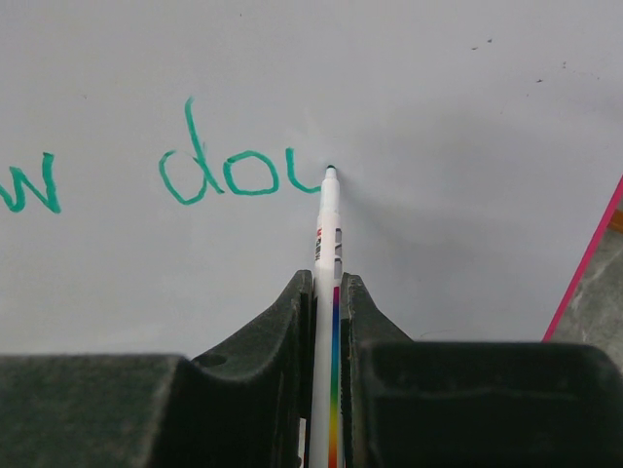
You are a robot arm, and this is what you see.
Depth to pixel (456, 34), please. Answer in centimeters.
Approximately 15.5 centimeters.
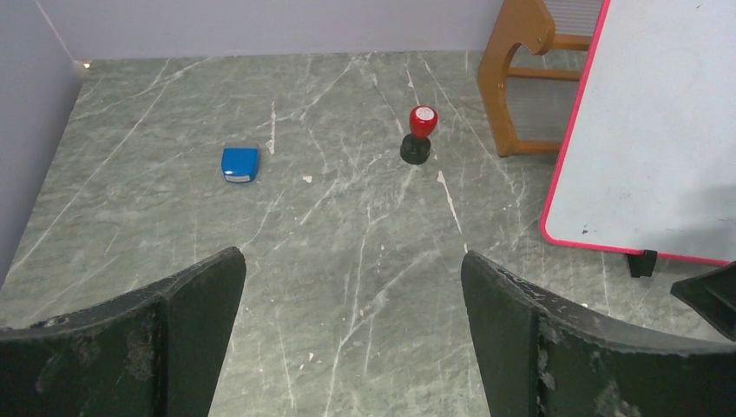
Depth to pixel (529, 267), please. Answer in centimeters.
Approximately 44.5 centimeters.
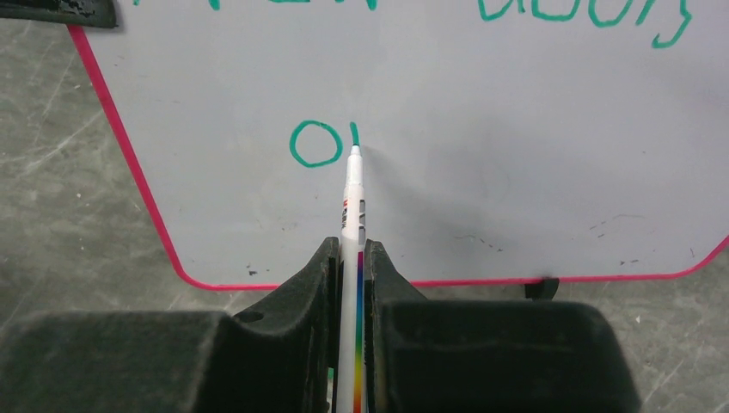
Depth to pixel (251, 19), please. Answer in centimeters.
Approximately 16.6 centimeters.
